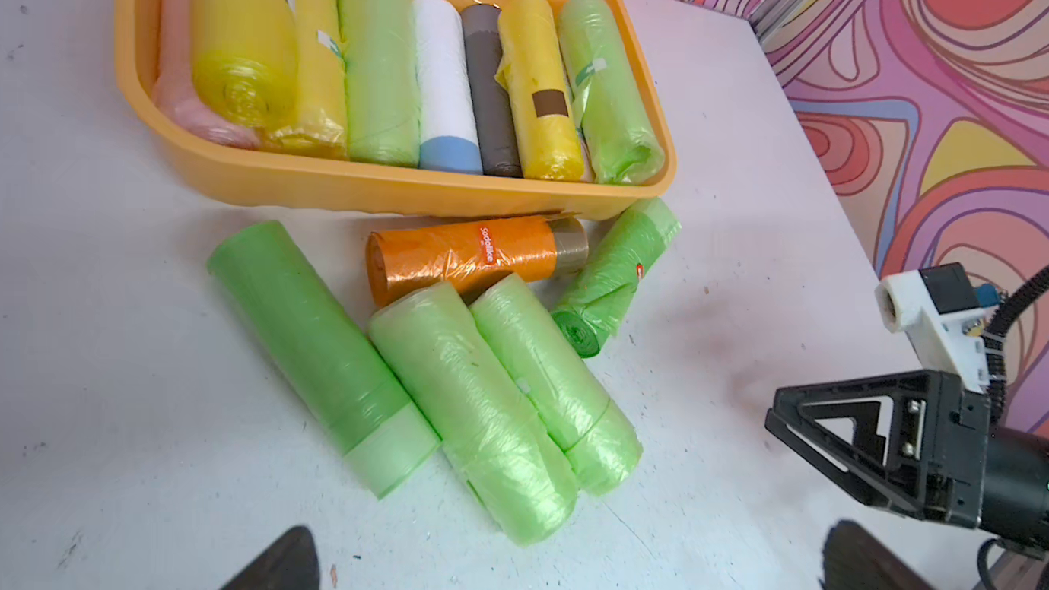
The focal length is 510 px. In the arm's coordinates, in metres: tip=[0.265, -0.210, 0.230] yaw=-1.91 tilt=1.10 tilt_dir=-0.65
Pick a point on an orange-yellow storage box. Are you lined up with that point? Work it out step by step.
Orange-yellow storage box: pixel (386, 190)
Where the gripper would land if lowered straight down: (346, 581)
Gap right in the image ≈ -0.027 m (measured parallel to the ground, though from here the point appears right of the landing spot)
Gap up in the image ≈ 0.180 m
Image right, in the arm's axes = (cos(yaw), sin(yaw)) = (cos(-1.91), sin(-1.91)) = (-0.333, -0.943)
Image up, in the arm's axes = (-sin(yaw), cos(yaw)) = (0.943, -0.333)
Move = gap right * image right + gap up * image up = -0.027 * (-0.333, -0.943) + 0.180 * (0.943, -0.333) = (0.179, -0.034) m
Target = tip + move = (0.265, -0.210) + (0.179, -0.034) = (0.444, -0.244) m
Length of the move = sqrt(0.179^2 + (-0.034)^2) = 0.182 m
Lined up (within 0.02 m)? 0.182 >= 0.02, so no
